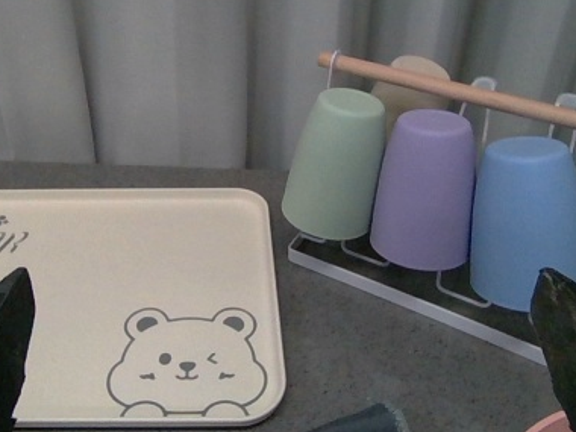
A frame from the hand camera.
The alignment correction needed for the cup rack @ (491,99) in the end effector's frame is 188 millimeters right and 120 millimeters down.
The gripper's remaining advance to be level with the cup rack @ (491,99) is 324 millimeters.
